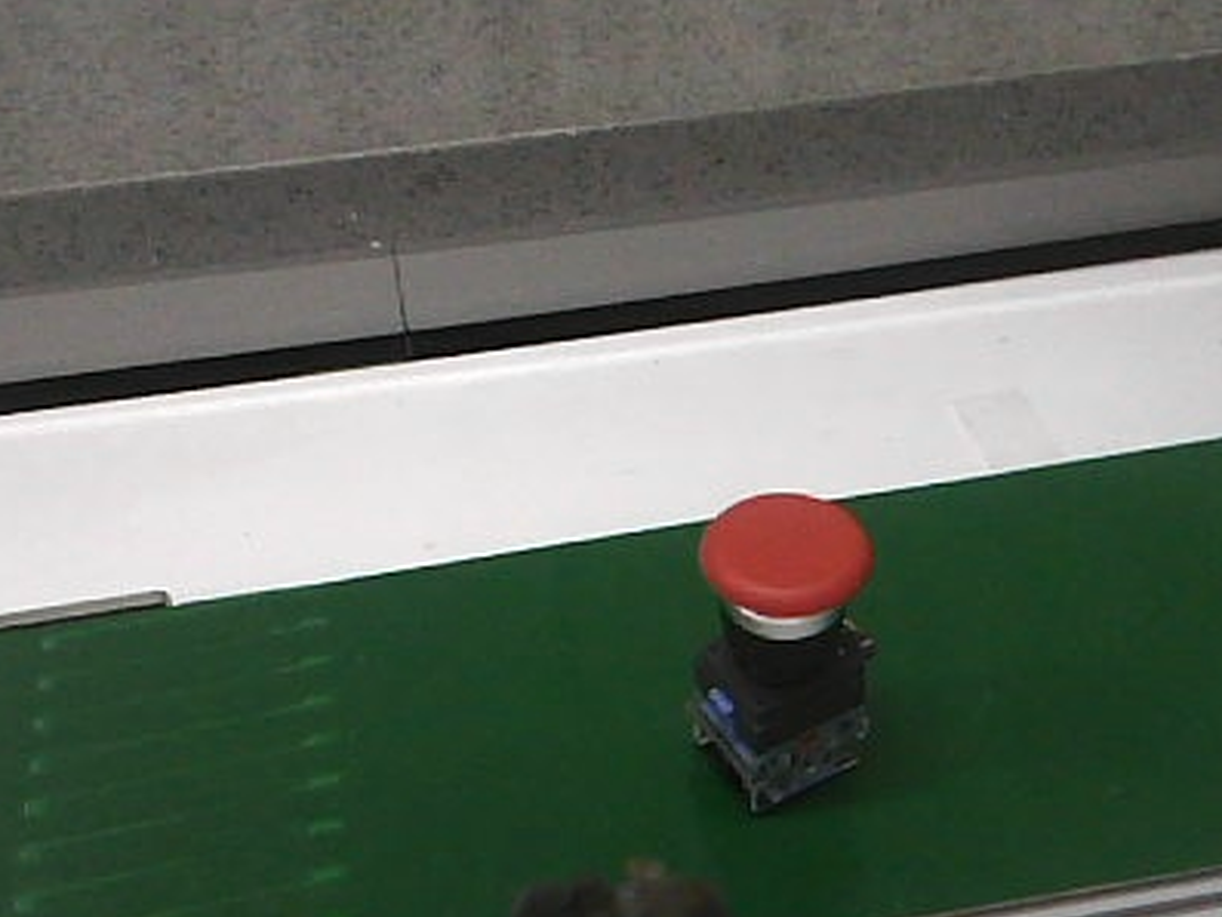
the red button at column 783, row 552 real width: 38 millimetres
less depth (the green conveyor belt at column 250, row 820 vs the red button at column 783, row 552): The red button
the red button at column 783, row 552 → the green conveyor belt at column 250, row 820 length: 155 millimetres
